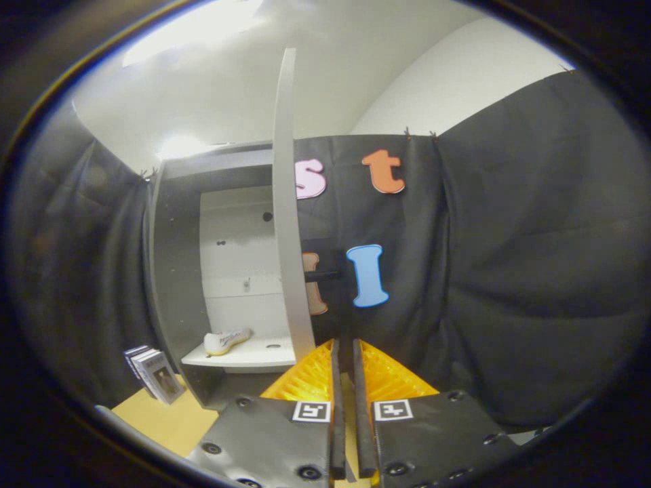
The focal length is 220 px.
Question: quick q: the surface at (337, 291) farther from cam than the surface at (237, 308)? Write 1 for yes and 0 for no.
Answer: 1

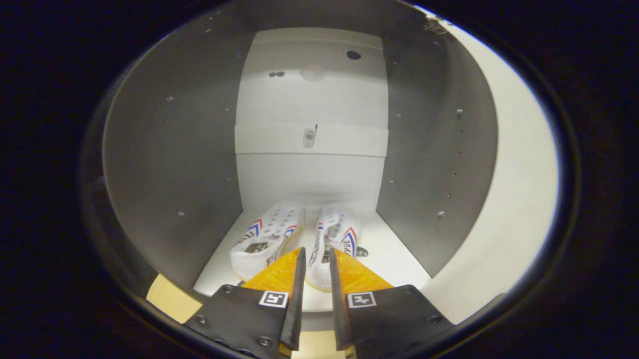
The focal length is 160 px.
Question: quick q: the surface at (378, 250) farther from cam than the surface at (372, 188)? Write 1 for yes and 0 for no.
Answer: 0

